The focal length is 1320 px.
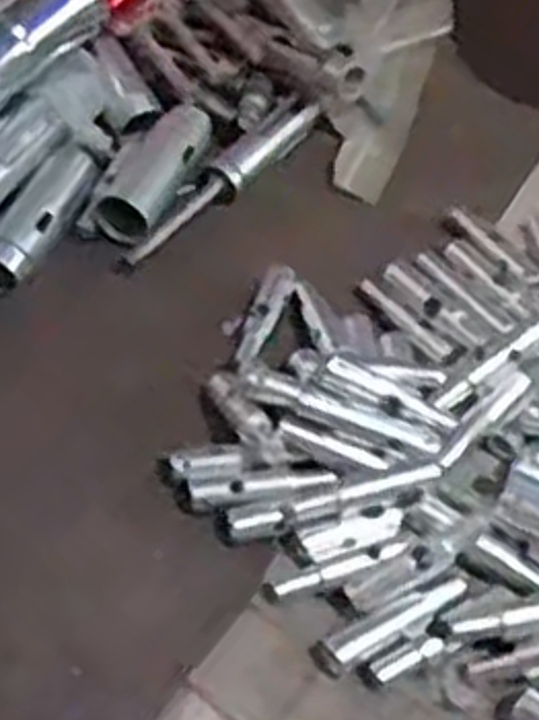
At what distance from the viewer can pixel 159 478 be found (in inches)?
18.32

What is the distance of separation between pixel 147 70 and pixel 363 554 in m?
0.255

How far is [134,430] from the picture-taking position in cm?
47.9

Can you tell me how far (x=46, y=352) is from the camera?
507mm

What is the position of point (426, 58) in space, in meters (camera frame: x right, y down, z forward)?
(0.073, -0.140, 0.611)

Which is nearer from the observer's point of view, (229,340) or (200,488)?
(200,488)

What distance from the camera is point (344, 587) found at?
1.420 feet

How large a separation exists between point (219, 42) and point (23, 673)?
298 millimetres

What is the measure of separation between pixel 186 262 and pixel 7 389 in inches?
3.49

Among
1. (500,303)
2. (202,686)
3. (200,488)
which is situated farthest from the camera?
(500,303)

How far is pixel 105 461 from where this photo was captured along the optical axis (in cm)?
47.2

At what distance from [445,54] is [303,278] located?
0.156 metres

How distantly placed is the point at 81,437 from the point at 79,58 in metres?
0.181

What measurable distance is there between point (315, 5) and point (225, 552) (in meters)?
0.279

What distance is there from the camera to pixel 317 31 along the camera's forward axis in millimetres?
595

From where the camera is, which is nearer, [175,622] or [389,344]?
[175,622]

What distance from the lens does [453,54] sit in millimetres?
610

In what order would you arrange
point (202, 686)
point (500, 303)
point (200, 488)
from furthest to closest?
point (500, 303) → point (200, 488) → point (202, 686)

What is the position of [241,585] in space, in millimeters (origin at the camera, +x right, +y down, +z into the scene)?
(-9, 74, 441)

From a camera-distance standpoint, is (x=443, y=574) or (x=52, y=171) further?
(x=52, y=171)

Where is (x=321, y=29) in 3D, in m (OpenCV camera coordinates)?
(0.024, -0.150, 0.597)

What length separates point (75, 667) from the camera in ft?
1.381

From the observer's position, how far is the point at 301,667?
0.418 meters
